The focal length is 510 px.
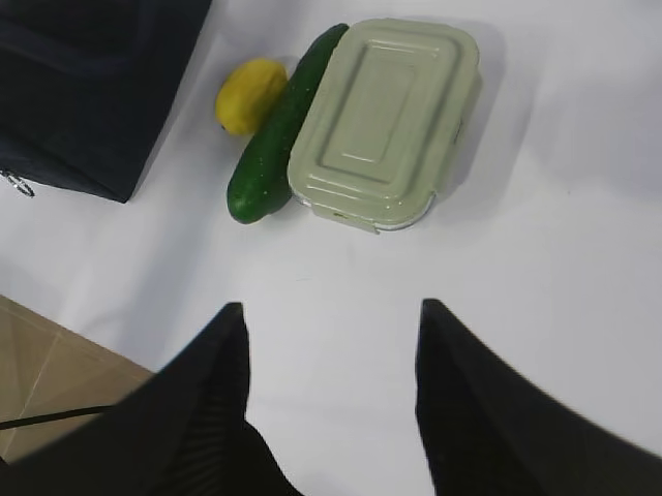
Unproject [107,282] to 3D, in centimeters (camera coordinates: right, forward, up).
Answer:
(-19.1, 43.1, -4.5)

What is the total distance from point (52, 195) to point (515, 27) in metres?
0.429

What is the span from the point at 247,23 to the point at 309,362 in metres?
0.310

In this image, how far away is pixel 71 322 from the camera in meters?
0.431

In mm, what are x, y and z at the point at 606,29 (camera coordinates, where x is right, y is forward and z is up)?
(189, 355, 139)

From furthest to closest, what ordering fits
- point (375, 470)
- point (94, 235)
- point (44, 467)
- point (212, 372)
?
1. point (94, 235)
2. point (375, 470)
3. point (212, 372)
4. point (44, 467)

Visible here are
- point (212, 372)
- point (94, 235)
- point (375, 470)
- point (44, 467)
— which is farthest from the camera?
point (94, 235)

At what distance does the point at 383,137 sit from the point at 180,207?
0.198 metres

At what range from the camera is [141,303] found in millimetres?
415

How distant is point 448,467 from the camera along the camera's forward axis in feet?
0.299

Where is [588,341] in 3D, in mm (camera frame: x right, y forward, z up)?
(151, 303, -67)

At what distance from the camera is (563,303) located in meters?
0.313

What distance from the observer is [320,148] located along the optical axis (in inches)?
13.14

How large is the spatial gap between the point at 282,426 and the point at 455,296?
14.7 centimetres

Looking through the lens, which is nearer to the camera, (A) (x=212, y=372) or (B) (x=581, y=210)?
(A) (x=212, y=372)

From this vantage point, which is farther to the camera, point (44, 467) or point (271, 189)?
point (271, 189)

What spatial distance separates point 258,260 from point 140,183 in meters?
0.144

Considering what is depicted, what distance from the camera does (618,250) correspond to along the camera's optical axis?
312 millimetres

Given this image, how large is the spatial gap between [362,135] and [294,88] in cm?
8.4

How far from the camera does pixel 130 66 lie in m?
0.406

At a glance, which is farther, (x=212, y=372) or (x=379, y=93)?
(x=379, y=93)

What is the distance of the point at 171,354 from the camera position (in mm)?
392

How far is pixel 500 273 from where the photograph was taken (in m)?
0.330
